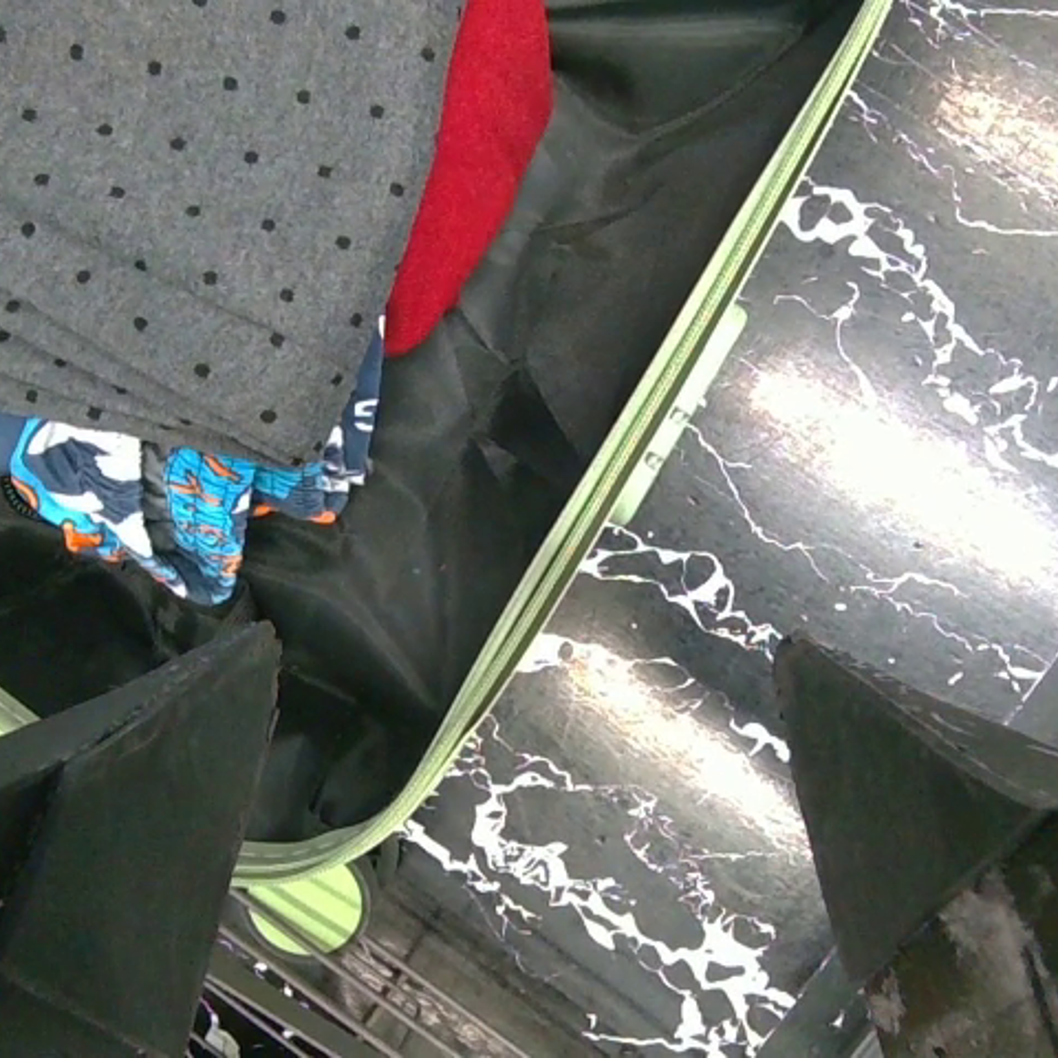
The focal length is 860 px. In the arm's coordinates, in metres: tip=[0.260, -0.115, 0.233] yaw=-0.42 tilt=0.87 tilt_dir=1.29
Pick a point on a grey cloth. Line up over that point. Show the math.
Grey cloth: at (113, 199)
Spot straight below the gripper: (609, 578)
Offset right in the picture ≈ -0.131 m
Offset up in the picture ≈ 0.111 m
Picture right, in the arm's axes = (cos(yaw), sin(yaw)) = (cos(-0.42), sin(-0.42)) = (0.913, -0.408)
Picture up, in the arm's axes = (-sin(yaw), cos(yaw)) = (0.408, 0.913)
Move = offset right * picture right + offset up * picture up = -0.131 * (0.913, -0.408) + 0.111 * (0.408, 0.913) = (-0.074, 0.155) m
Goal = tip + move = (0.260, -0.115) + (-0.074, 0.155) = (0.186, 0.040) m
Distance to move = sqrt((-0.074)^2 + 0.155^2) = 0.172 m
Lined up already (within 0.02 m)? 0.172 >= 0.02, so no
